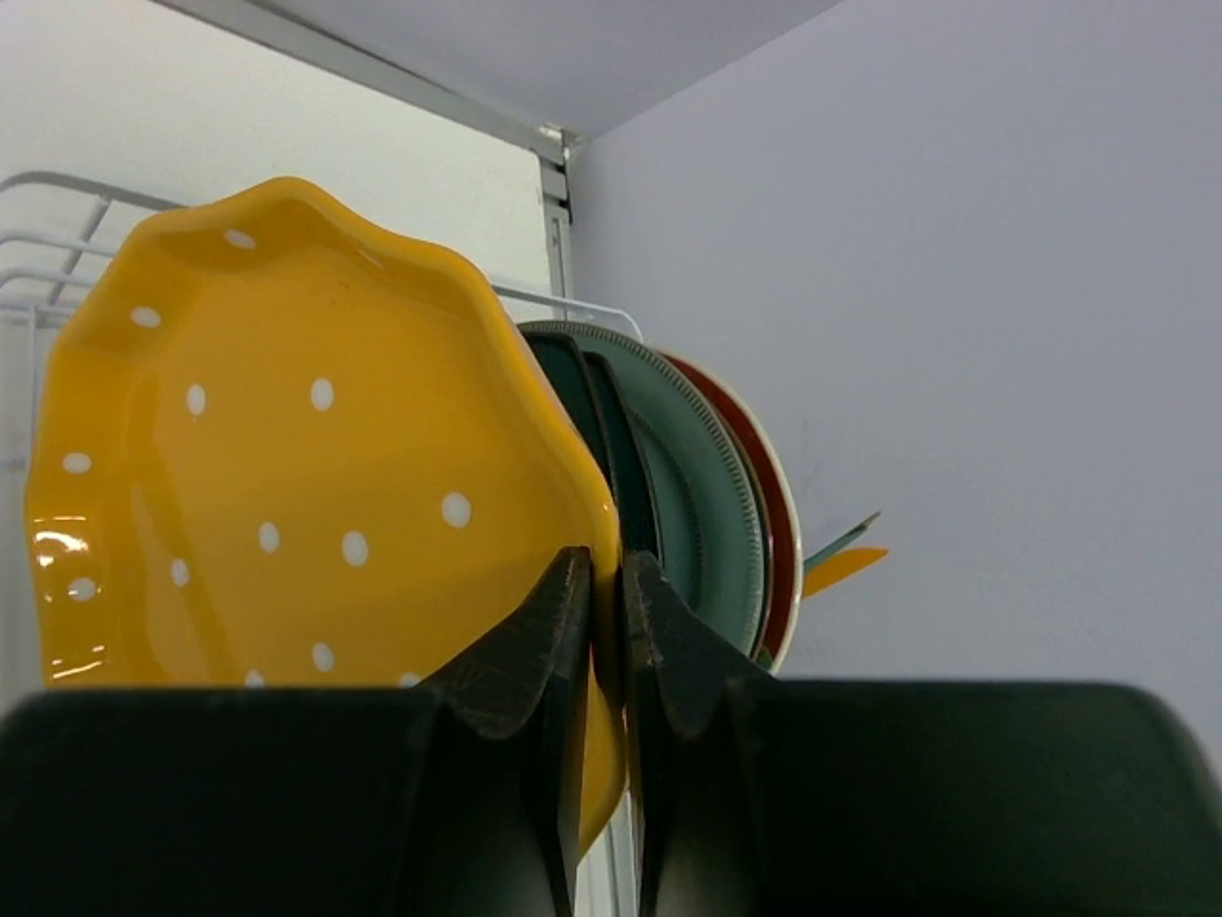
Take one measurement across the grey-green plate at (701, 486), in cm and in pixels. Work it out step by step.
Actual size ≈ 14.2 cm
Edges: (592, 324), (760, 613)
Size in pixels = √((760 - 592)² + (613 - 324)²) = 334 px
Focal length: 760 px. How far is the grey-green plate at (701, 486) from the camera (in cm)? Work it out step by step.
Depth = focal length × actual size / size in pixels = 760 × 14.2 / 334 = 32.3 cm
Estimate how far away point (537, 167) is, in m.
0.562
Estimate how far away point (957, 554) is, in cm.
43.0
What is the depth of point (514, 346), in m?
0.146
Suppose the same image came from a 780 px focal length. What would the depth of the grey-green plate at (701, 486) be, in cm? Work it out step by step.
Depth = focal length × actual size / size in pixels = 780 × 14.2 / 334 = 33.2 cm
